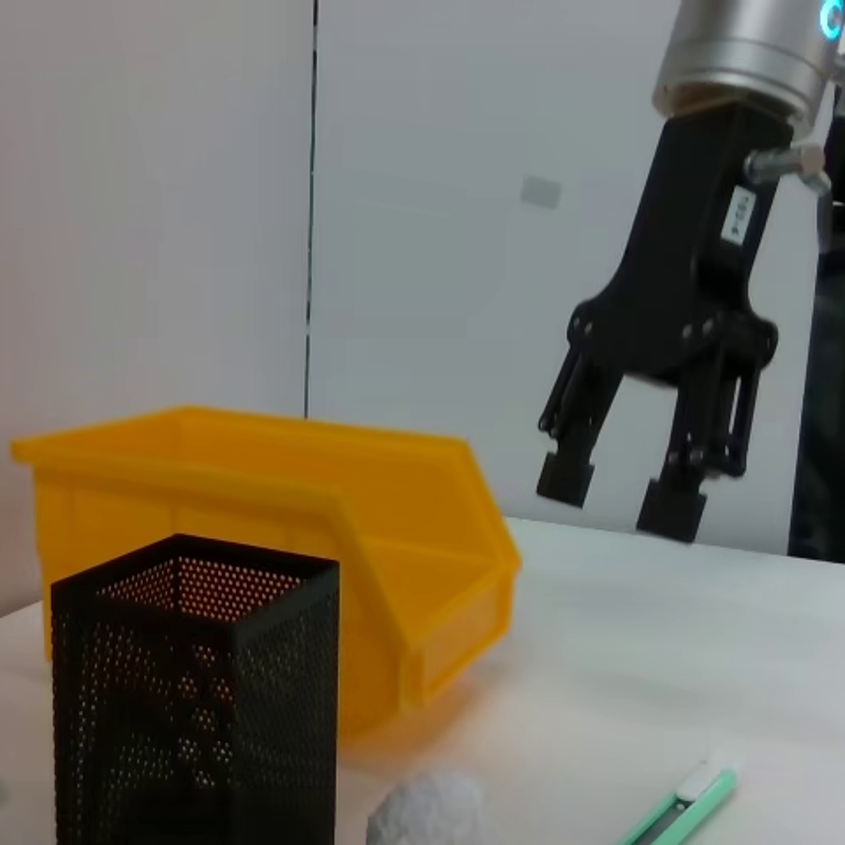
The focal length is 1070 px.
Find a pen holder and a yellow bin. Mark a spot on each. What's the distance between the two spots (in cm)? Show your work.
Pen holder: at (196, 646), depth ≈ 32.0 cm
Yellow bin: at (386, 502), depth ≈ 56.4 cm
Difference across the image ≈ 7.2 cm
Depth difference = 56.4 - 32.0 = 24.4 cm
Straight-line distance = sqrt(difference across the image^2 + depth difference^2) = sqrt(7.2^2 + 24.4^2) = 25.4 cm
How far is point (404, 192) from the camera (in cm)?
87.1
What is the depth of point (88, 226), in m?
0.661
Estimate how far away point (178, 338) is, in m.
0.755
